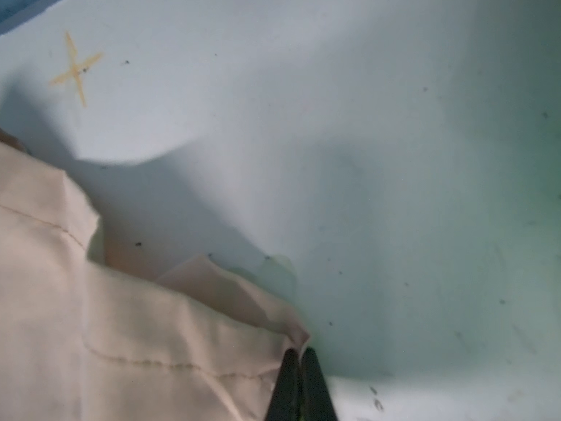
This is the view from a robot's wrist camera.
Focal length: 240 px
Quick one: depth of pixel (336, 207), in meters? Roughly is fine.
About 0.09 meters from the camera.
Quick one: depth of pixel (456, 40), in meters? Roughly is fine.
About 0.08 meters from the camera.
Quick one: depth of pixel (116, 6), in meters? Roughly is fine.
About 0.12 meters from the camera.
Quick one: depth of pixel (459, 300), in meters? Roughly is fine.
About 0.08 meters from the camera.
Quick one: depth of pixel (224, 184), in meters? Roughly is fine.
About 0.10 meters from the camera.
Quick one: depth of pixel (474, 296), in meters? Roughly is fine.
About 0.08 meters from the camera.
